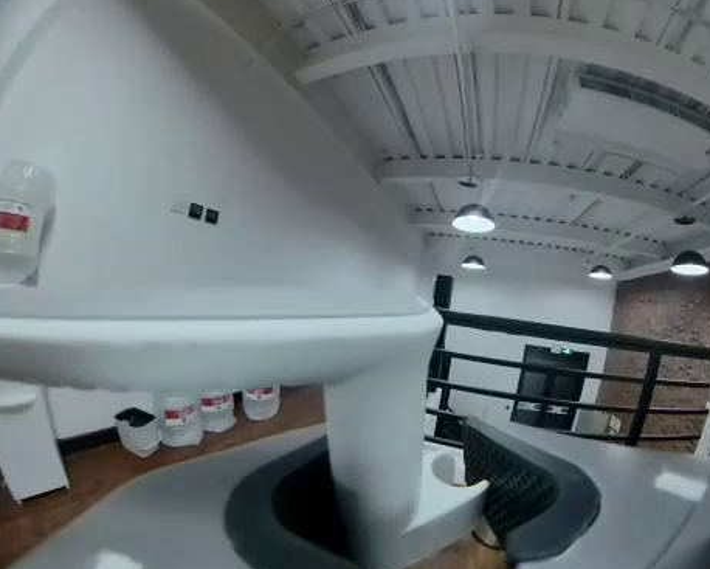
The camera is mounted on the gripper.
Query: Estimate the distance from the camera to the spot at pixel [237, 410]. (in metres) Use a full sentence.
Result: Relative to the camera, the spot at pixel [237, 410] sits at a depth of 1.64 m.
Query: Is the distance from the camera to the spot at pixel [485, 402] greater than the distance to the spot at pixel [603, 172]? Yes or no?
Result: yes
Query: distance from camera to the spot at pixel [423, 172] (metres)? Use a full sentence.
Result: The estimated depth of the spot at pixel [423, 172] from the camera is 3.01 m.
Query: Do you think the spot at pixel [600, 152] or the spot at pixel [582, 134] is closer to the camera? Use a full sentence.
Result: Between the spot at pixel [600, 152] and the spot at pixel [582, 134], the one closer to the camera is the spot at pixel [582, 134].
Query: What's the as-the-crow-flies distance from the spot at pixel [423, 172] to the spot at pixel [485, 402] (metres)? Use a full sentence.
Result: As the crow flies, the spot at pixel [423, 172] to the spot at pixel [485, 402] is 5.32 m.
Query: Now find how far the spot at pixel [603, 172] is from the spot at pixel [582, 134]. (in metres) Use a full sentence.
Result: In the real scene, the spot at pixel [582, 134] and the spot at pixel [603, 172] are separated by 1.31 m, point to point.
